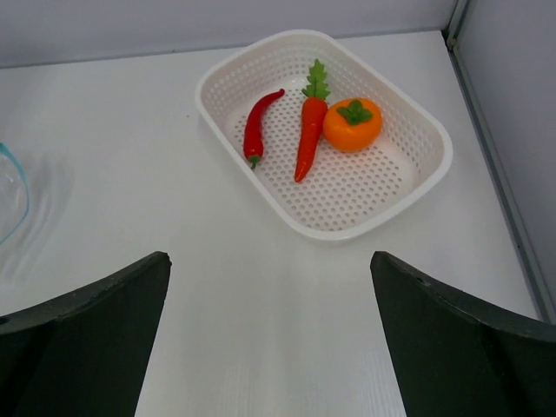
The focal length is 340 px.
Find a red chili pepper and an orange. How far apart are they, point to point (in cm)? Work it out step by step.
Red chili pepper: pixel (254, 148), depth ~ 51.1 cm
Orange: pixel (350, 130), depth ~ 47.7 cm
Offset across the image ~ 13.9 cm
Depth offset = 51.1 - 47.7 = 3.4 cm
Distance = sqrt(offset across the image**2 + depth offset**2) = sqrt(13.9**2 + 3.4**2) = 14.3 cm
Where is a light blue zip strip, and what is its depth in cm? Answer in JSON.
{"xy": [12, 160], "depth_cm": 58.8}
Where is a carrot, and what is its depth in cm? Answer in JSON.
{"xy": [315, 108], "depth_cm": 51.8}
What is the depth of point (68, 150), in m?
0.591
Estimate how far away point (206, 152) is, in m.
0.555
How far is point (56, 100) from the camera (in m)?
0.657
